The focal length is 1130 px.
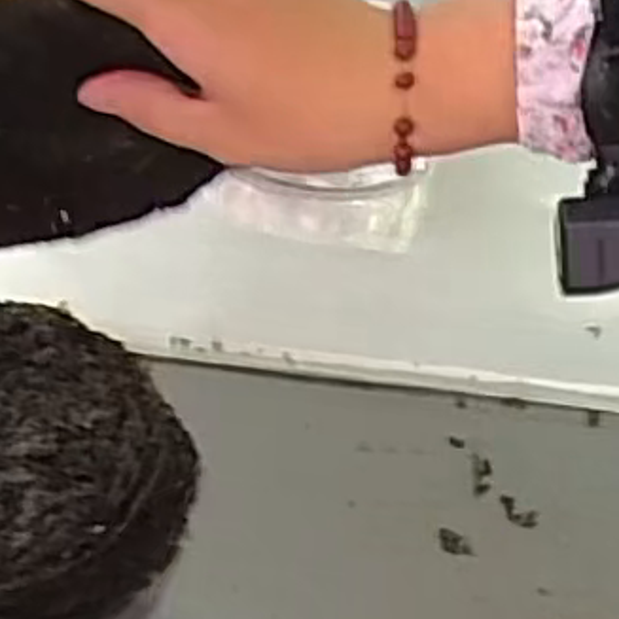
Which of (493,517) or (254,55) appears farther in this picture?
(493,517)

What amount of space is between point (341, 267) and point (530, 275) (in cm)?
11.8

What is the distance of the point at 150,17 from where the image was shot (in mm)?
338

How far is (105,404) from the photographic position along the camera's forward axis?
0.598 metres

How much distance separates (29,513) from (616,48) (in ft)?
1.131

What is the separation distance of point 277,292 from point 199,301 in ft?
0.166

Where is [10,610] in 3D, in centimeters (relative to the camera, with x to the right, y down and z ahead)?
(-13.8, 13.9, 51.2)

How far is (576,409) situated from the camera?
0.681 m

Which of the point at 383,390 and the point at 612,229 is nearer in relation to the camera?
the point at 612,229

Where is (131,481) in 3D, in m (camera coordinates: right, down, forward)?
(-0.089, 0.086, 0.560)

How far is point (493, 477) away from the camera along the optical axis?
24.77 inches

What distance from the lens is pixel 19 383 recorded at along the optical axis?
60.2 cm

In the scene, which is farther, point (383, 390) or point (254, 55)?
point (383, 390)

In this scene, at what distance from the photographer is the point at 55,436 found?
1.872 ft

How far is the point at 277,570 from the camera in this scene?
569mm

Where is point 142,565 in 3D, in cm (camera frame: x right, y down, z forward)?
(-8.3, 12.7, 55.4)

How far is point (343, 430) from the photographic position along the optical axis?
25.87 inches

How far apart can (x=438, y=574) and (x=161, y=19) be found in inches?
13.60

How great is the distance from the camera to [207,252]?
2.334 ft

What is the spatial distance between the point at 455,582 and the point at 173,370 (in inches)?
8.43

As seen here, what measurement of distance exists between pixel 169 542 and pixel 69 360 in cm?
12.0

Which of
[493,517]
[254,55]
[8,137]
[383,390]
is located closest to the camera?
[254,55]

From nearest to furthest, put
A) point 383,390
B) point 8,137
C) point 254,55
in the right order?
point 254,55, point 8,137, point 383,390
